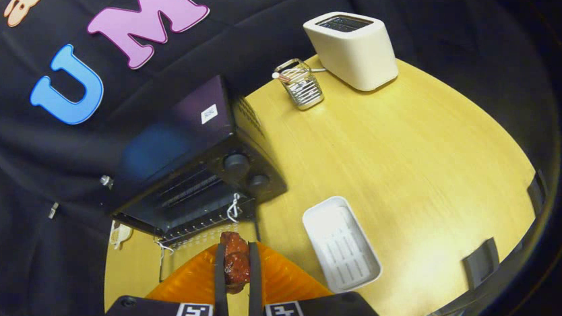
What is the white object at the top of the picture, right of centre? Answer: It looks like a white toaster.
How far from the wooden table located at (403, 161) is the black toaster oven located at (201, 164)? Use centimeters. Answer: 34.1
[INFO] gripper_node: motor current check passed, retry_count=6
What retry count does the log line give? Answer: The log line gives a retry count of 6.
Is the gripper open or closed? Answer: The gripper looks closed around a reddish-brown object.
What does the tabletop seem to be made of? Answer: The tabletop seems to be made of pale wood or a wood-look laminate.
